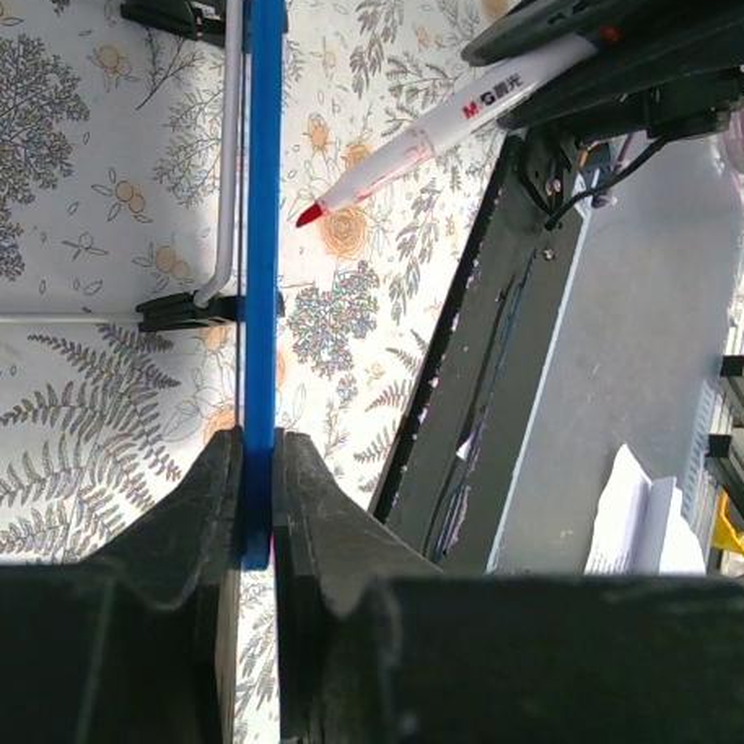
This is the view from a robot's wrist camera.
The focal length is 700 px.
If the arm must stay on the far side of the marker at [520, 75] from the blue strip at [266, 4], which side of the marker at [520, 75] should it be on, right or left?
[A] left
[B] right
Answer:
[B] right
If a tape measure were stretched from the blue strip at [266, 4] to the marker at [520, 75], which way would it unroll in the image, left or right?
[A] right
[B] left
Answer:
[A] right
